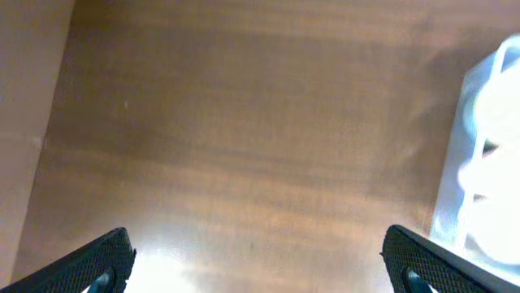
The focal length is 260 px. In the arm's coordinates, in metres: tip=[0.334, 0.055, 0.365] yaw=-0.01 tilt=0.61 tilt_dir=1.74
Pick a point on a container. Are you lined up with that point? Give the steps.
Container: pixel (476, 179)
Going straight down, the gripper lands at: (286, 196)
Offset right in the image ≈ 0.254 m
Offset up in the image ≈ 0.028 m
Image right, in the arm's axes = (cos(yaw), sin(yaw)) = (cos(-0.01), sin(-0.01)) = (1.000, -0.010)
Image up, in the arm's axes = (-sin(yaw), cos(yaw)) = (0.010, 1.000)
Move = offset right × image right + offset up × image up = 0.254 × (1.000, -0.010) + 0.028 × (0.010, 1.000) = (0.254, 0.025) m
New position = tip + move = (0.334, 0.055) + (0.254, 0.025) = (0.588, 0.080) m
Distance to move = √(0.254² + 0.025²) = 0.255 m
Lined up (within 0.02 m)? 0.255 ≥ 0.02, so no
